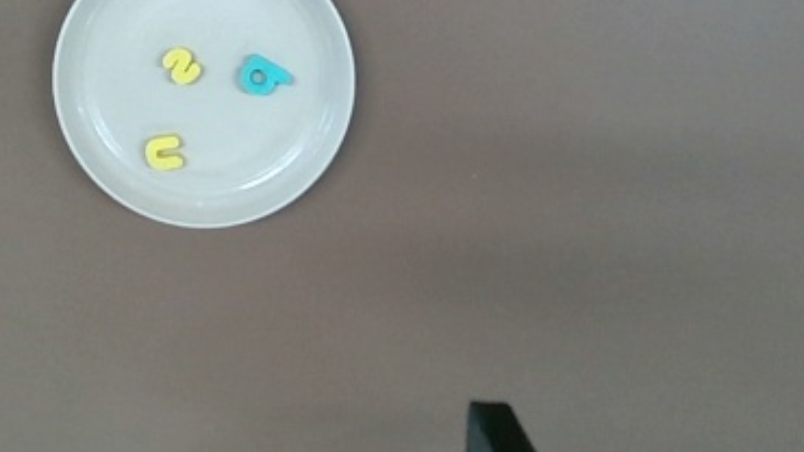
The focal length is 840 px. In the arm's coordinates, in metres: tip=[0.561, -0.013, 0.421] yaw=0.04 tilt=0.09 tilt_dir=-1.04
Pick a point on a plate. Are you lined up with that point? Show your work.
Plate: pixel (203, 68)
Spot straight below the gripper: (233, 80)
Offset right in the picture: about -0.020 m
Offset up in the picture: about 0.009 m
Picture right, in the arm's axes = (cos(yaw), sin(yaw)) = (cos(0.04), sin(0.04)) = (0.999, 0.040)
Picture up, in the arm's axes = (-sin(yaw), cos(yaw)) = (-0.040, 0.999)
Move = offset right * picture right + offset up * picture up = -0.020 * (0.999, 0.040) + 0.009 * (-0.040, 0.999) = (-0.020, 0.008) m
Target = tip + move = (0.561, -0.013) + (-0.020, 0.008) = (0.541, -0.005) m
Length of the move = sqrt((-0.020)^2 + 0.008^2) = 0.022 m
Lined up (within 0.02 m)? 0.022 >= 0.02, so no
